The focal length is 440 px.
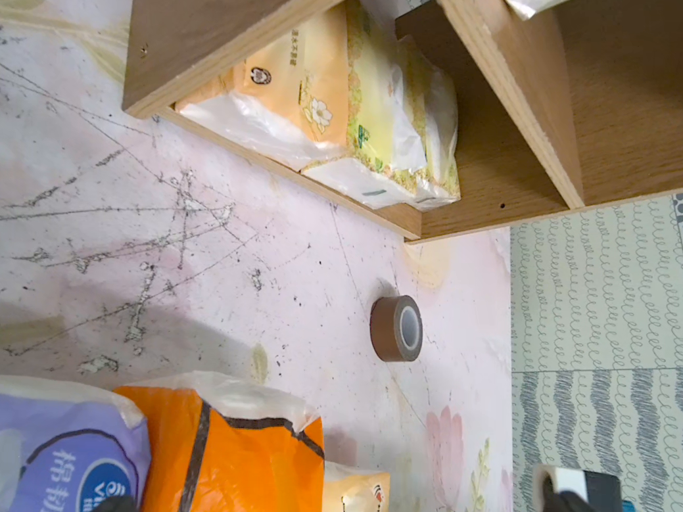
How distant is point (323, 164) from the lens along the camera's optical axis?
297 mm

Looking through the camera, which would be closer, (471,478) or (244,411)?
(244,411)

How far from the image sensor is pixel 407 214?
0.45m

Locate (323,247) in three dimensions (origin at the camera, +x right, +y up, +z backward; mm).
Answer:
(-15, 6, -361)

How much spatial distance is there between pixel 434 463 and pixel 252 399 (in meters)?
0.33

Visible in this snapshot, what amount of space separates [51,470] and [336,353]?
0.24 meters

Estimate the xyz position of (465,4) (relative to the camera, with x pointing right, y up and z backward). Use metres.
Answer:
(0.047, 0.088, -0.169)

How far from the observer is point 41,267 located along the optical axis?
0.633 feet

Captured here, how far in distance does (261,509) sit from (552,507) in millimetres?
120

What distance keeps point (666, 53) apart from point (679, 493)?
0.56m

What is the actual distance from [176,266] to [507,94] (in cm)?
19.5

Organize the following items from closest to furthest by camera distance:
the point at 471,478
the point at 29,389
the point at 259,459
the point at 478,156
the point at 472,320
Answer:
the point at 29,389 → the point at 259,459 → the point at 478,156 → the point at 471,478 → the point at 472,320

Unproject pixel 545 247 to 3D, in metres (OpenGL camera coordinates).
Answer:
(0.407, 0.015, -0.883)

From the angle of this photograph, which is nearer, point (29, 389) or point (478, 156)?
point (29, 389)

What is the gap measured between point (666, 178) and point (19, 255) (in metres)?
0.43

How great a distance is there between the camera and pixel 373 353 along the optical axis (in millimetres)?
397

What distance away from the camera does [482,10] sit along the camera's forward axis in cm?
17.7

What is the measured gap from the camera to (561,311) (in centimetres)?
80.9

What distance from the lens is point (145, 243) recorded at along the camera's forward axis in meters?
0.23

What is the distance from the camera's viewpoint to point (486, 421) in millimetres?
601

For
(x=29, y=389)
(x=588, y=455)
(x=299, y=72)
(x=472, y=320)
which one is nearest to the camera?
(x=29, y=389)

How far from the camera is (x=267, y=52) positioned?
0.24m

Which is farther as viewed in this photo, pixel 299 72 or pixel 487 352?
pixel 487 352
